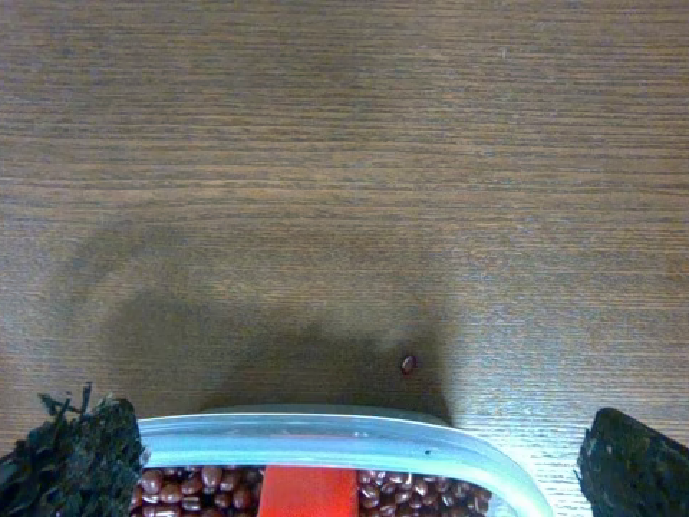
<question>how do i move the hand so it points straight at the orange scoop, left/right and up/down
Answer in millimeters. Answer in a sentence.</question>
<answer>Shift 20mm to the left and 58mm down.</answer>
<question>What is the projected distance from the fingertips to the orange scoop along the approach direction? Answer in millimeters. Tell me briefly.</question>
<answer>32mm in the pointing direction.</answer>
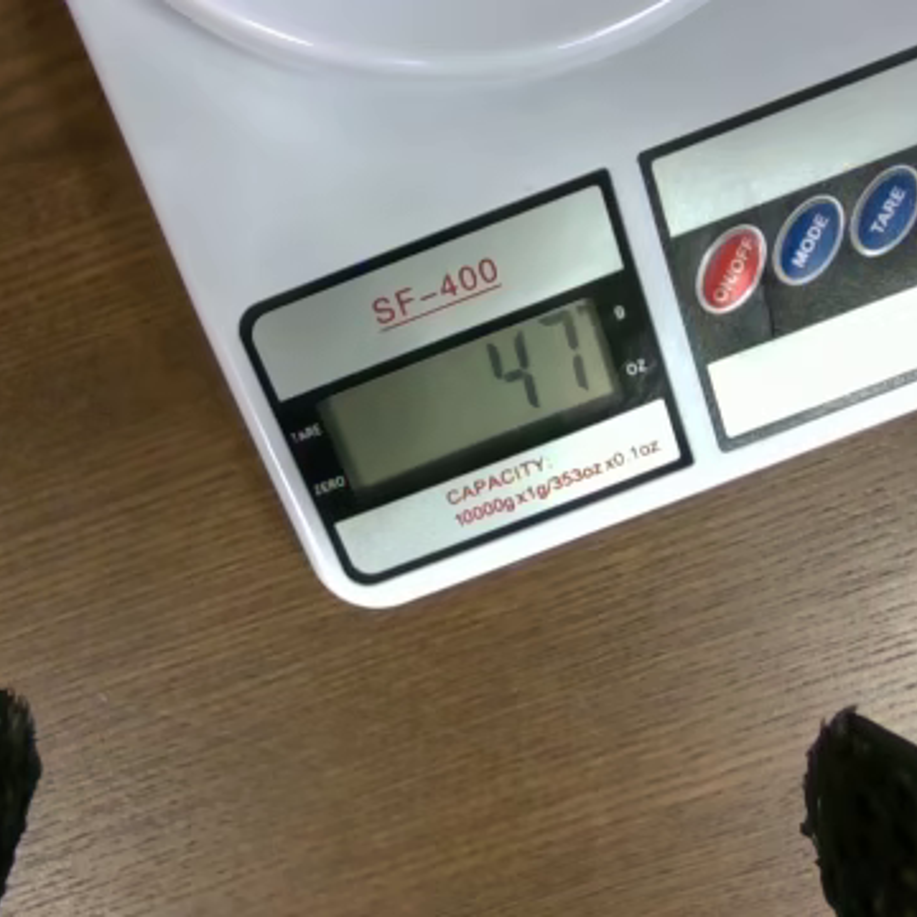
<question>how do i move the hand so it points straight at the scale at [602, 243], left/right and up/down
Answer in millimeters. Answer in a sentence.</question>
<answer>Shift 30mm to the right and 43mm up.</answer>
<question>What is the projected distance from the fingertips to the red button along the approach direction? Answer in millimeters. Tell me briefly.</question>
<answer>77mm in the pointing direction.</answer>
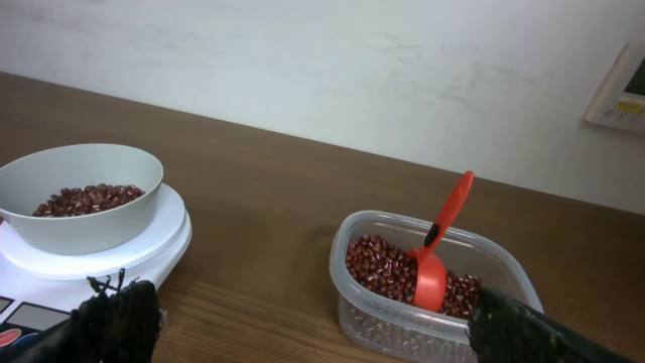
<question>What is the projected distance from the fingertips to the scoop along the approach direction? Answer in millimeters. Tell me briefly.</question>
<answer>142mm in the pointing direction.</answer>
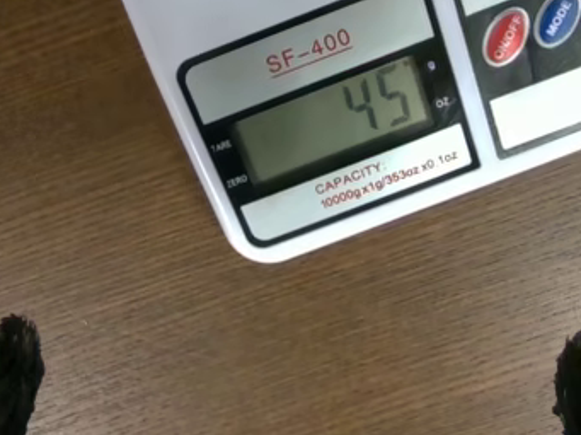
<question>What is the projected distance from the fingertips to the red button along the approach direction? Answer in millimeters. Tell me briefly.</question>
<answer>78mm in the pointing direction.</answer>
